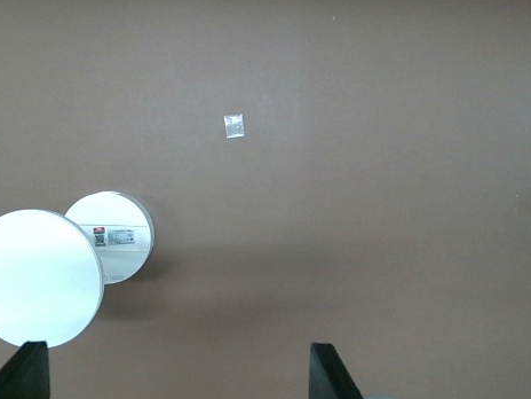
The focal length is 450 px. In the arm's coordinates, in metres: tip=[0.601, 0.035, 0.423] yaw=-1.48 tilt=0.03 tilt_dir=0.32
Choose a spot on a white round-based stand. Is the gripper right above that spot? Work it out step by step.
White round-based stand: at (117, 225)
Where the gripper would land: (203, 213)
Offset right in the picture ~ -0.111 m
Offset up in the picture ~ -0.010 m
Picture right, in the arm's axes = (cos(yaw), sin(yaw)) = (cos(-1.48), sin(-1.48)) = (0.091, -0.996)
Picture up, in the arm's axes = (-sin(yaw), cos(yaw)) = (0.996, 0.091)
Move = offset right * picture right + offset up * picture up = -0.111 * (0.091, -0.996) + (-0.010) * (0.996, 0.091) = (-0.020, 0.110) m
New position = tip + move = (0.601, 0.035) + (-0.020, 0.110) = (0.581, 0.145) m
Length of the move = sqrt((-0.020)**2 + 0.110**2) = 0.112 m
Lined up (within 0.02 m)? 0.112 >= 0.02, so no
